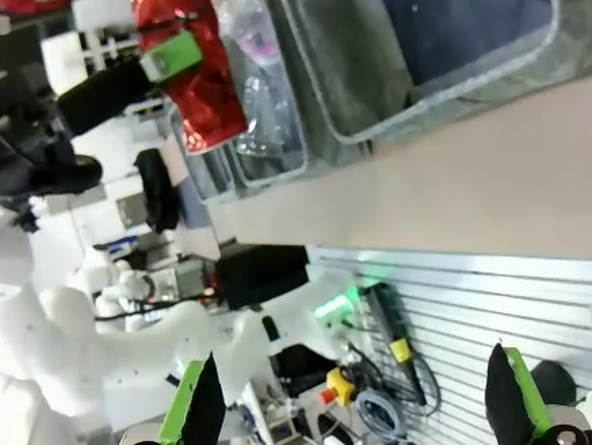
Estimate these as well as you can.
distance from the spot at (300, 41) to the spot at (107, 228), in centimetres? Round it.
603 centimetres
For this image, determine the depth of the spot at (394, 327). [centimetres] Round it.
91 centimetres
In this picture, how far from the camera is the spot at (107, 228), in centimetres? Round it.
600 centimetres
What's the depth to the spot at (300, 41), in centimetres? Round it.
46 centimetres
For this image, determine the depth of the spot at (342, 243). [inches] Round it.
29 inches
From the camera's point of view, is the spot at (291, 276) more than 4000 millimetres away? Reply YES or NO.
NO
